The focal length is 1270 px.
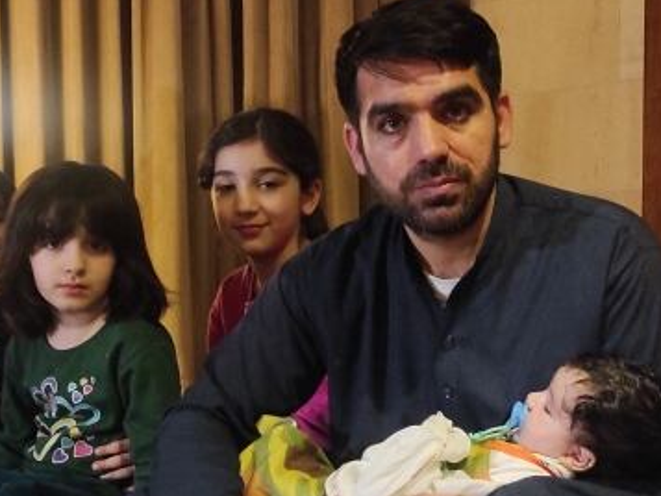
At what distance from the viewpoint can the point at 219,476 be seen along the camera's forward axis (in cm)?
161

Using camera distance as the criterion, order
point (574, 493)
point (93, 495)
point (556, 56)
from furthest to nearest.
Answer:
1. point (556, 56)
2. point (93, 495)
3. point (574, 493)

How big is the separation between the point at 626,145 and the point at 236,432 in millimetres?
2043

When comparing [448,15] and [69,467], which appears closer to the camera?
[448,15]

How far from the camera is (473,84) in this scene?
1659mm

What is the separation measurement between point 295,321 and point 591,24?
6.85ft

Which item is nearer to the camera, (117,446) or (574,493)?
(574,493)

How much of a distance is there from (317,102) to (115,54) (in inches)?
26.0

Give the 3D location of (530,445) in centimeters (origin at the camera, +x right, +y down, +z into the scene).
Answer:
(24, 24, 154)

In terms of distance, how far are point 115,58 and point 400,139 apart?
7.57 feet

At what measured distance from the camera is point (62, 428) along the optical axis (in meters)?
2.09

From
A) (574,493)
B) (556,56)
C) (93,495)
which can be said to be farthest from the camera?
(556,56)

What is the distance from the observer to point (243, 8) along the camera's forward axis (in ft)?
12.9

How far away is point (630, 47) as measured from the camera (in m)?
3.46

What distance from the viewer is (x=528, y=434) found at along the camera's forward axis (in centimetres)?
154

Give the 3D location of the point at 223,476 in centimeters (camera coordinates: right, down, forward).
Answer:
(-14, 29, 161)

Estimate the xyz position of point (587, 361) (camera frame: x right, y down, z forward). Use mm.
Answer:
(300, 134, 1504)

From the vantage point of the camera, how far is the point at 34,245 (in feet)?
7.00

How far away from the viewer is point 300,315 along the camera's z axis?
5.81 ft

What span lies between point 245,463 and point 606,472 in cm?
51

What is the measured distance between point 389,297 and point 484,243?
15 centimetres

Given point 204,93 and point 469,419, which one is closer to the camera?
point 469,419

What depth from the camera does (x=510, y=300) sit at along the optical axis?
163 centimetres
